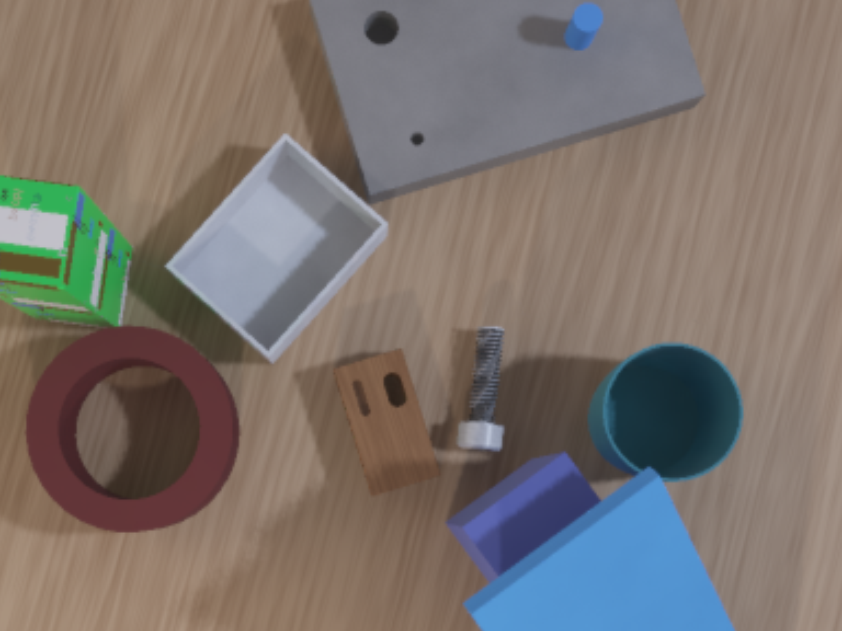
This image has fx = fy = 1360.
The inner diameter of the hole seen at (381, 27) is 0.8 inches.
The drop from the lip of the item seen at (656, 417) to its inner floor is 2.6 inches.
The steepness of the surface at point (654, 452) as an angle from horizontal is 0°.
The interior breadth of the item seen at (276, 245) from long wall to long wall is 2.8 inches.
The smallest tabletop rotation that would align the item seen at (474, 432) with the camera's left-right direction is 84°.
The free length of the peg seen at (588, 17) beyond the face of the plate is 1.2 inches.
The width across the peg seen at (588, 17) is 0.6 inches.
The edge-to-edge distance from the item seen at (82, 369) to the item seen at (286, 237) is 0.9 inches.
